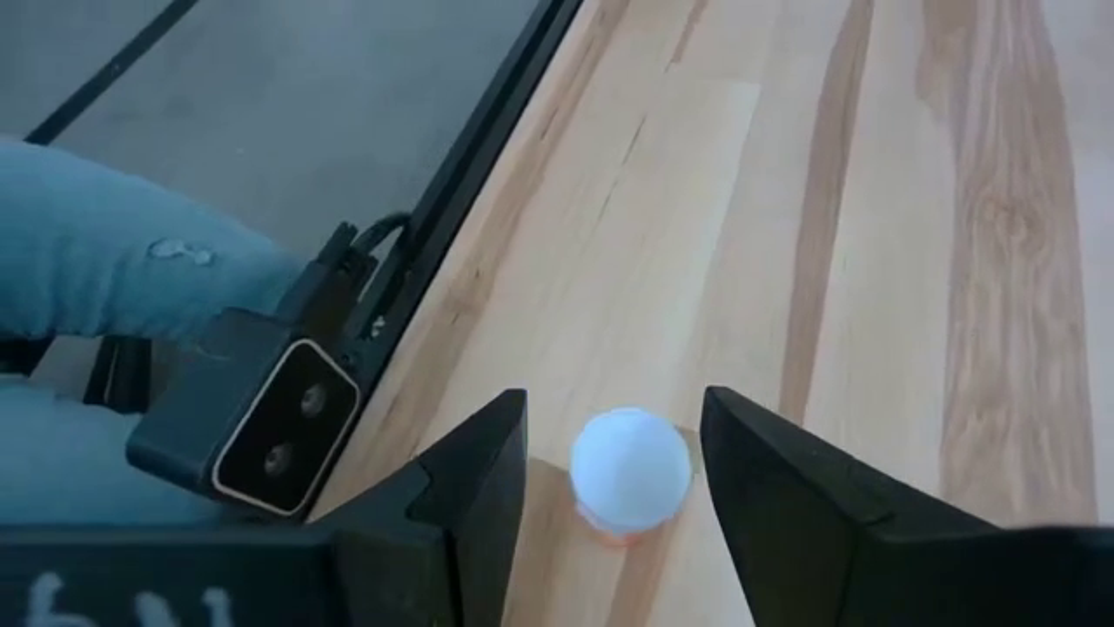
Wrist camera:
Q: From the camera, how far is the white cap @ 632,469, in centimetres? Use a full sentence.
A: Seen from the camera, the white cap @ 632,469 lies at a depth of 12.2 centimetres.
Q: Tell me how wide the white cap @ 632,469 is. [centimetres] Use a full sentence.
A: The true width of the white cap @ 632,469 is 2.6 centimetres.
